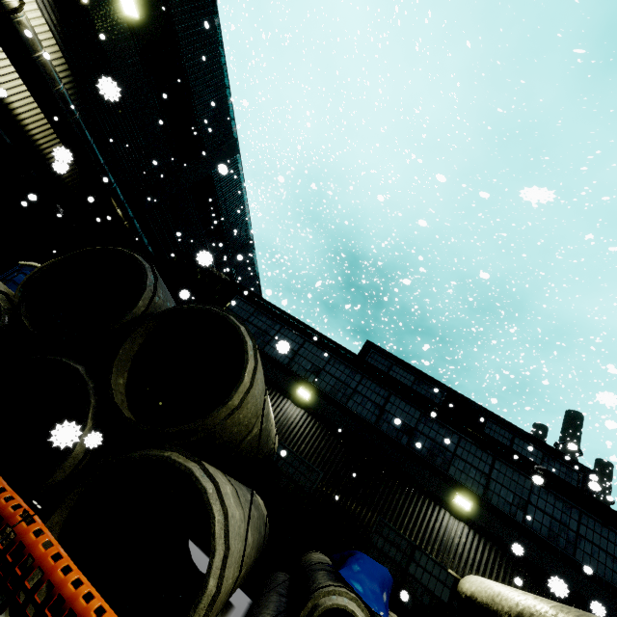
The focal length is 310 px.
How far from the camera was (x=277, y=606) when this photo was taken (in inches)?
206

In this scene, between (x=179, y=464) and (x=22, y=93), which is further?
(x=22, y=93)

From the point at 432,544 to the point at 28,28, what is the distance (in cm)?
1822

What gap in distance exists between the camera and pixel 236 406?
4012mm

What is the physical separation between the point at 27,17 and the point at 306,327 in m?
12.2

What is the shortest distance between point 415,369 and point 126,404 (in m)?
13.6

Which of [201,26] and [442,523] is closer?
[442,523]

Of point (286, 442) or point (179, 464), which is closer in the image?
point (179, 464)

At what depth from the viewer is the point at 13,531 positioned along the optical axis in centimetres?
175

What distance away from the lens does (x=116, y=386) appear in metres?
4.13

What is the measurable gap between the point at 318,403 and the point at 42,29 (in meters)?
14.9

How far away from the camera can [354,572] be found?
4684 millimetres

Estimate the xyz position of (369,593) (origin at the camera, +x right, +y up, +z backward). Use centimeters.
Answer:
(87, -404, -438)

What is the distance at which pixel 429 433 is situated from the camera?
35.6 feet

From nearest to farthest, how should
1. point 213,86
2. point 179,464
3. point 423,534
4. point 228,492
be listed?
point 179,464 → point 228,492 → point 423,534 → point 213,86

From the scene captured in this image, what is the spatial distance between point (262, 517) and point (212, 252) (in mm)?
18212

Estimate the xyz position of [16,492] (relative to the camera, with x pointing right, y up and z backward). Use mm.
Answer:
(-4298, -2707, -4547)

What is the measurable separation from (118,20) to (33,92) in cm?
441

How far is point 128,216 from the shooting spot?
13.3 m

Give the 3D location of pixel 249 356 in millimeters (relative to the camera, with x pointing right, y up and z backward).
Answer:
(-824, -663, -4285)

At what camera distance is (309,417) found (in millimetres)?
10875

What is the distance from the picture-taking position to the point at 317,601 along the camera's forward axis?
13.3ft

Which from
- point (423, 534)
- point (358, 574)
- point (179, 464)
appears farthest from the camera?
point (423, 534)
